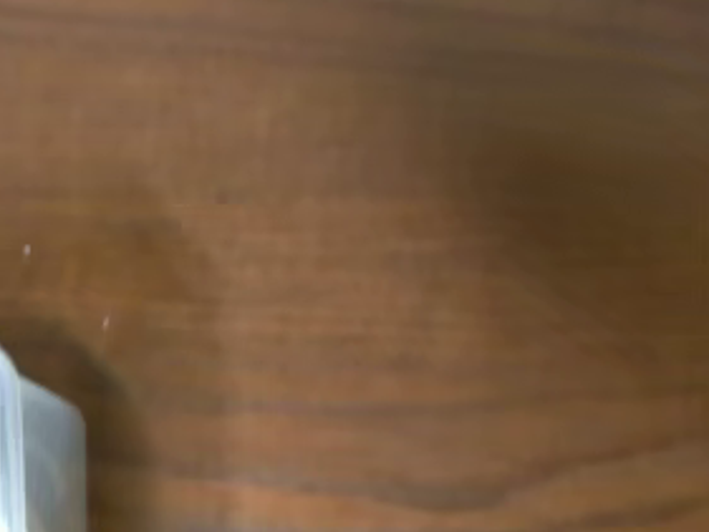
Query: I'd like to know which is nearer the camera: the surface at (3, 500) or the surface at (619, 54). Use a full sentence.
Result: The nearer to the camera, of the surface at (3, 500) and the surface at (619, 54), is the surface at (3, 500).
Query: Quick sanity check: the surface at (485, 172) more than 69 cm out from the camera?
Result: no
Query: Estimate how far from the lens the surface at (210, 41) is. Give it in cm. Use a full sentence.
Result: The z-distance from the camera to the surface at (210, 41) is 35.2 cm.
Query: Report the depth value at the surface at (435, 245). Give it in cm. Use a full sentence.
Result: In this image, the depth of the surface at (435, 245) is roughly 32.8 cm.
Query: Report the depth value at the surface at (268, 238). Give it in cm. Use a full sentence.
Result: The camera depth at the surface at (268, 238) is 33.0 cm.
